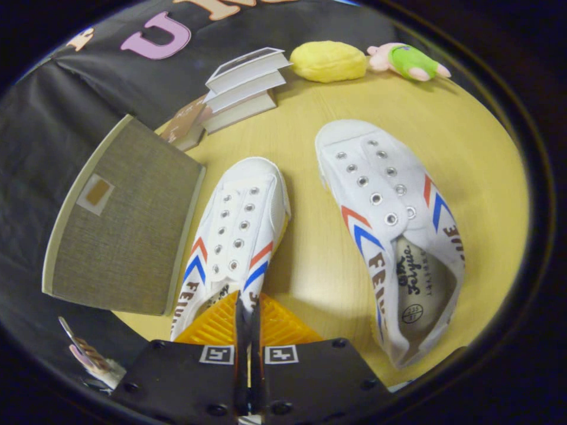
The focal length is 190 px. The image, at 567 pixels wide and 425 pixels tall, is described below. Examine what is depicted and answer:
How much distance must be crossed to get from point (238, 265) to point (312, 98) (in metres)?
0.35

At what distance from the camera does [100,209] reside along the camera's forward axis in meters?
0.13

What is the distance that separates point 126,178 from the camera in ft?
0.56

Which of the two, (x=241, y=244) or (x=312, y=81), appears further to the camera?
(x=312, y=81)

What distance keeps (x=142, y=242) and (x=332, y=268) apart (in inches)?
8.38

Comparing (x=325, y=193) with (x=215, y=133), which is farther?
(x=215, y=133)

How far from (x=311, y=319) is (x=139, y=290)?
19.6cm

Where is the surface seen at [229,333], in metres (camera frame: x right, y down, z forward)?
(-0.026, 0.073, 0.080)

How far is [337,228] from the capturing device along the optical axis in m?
0.17

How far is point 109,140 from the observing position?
0.14 m

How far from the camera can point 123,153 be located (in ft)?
0.54

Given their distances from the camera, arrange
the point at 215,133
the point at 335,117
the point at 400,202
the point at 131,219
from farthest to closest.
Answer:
the point at 215,133, the point at 335,117, the point at 131,219, the point at 400,202

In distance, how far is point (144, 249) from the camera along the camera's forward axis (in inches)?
7.29

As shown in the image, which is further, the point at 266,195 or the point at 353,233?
the point at 266,195

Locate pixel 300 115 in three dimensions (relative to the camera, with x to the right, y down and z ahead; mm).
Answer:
(35, -186, 287)

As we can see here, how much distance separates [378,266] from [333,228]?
7.0 cm

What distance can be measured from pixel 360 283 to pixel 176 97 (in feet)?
3.52

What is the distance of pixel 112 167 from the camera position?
0.492 feet

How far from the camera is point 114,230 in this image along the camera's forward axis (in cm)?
15.0

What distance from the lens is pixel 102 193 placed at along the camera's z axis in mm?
137

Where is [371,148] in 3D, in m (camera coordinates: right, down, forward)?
(0.080, -0.064, 0.150)

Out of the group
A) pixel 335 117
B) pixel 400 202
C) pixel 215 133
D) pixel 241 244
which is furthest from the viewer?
pixel 215 133

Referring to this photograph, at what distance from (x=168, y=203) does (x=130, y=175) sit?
0.07 m
